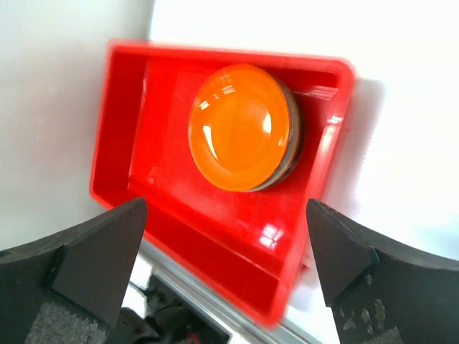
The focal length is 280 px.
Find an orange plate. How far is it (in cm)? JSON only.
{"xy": [239, 120], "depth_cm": 35.6}
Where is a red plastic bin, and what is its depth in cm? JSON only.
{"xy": [242, 241], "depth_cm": 41.8}
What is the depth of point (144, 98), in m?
0.562
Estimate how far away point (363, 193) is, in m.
0.322
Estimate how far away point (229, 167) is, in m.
0.365
